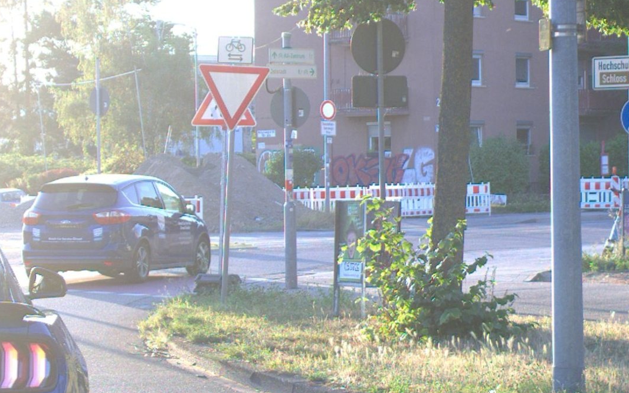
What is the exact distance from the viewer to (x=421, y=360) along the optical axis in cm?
1578

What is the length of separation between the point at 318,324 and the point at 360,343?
2284 millimetres

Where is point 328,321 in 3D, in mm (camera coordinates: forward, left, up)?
(20221, -140, -1245)

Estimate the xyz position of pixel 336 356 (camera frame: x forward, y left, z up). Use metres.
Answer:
(15.88, -0.17, -1.25)

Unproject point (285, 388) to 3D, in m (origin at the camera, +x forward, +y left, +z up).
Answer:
(14.45, 0.21, -1.36)

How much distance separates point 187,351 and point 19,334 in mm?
11120

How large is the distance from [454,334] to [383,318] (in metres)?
2.90

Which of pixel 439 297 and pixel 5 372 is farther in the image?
pixel 439 297

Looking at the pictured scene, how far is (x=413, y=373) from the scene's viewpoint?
14468 mm

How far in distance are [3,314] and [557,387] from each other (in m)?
6.18

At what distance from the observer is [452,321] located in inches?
691

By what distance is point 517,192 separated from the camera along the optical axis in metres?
68.2

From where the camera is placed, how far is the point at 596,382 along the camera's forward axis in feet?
41.7

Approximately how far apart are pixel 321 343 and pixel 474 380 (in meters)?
3.90

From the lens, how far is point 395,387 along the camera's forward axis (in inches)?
523

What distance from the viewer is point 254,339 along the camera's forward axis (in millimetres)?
17851

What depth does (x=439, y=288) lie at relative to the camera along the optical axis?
17678 millimetres

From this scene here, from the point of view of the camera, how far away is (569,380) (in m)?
13.3

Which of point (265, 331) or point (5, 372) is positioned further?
point (265, 331)

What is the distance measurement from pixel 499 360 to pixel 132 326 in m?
6.85
